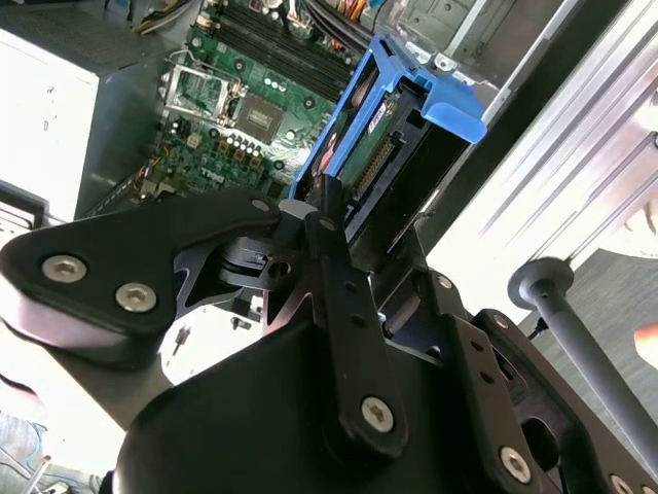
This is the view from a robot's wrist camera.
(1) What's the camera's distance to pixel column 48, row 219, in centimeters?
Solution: 32.6 cm
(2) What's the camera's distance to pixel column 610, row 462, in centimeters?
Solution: 8.2 cm
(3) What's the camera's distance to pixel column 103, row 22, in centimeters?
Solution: 34.4 cm
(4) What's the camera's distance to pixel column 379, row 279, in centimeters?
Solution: 14.5 cm
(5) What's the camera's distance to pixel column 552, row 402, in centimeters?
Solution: 9.5 cm
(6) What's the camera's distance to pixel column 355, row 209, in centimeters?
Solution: 13.9 cm
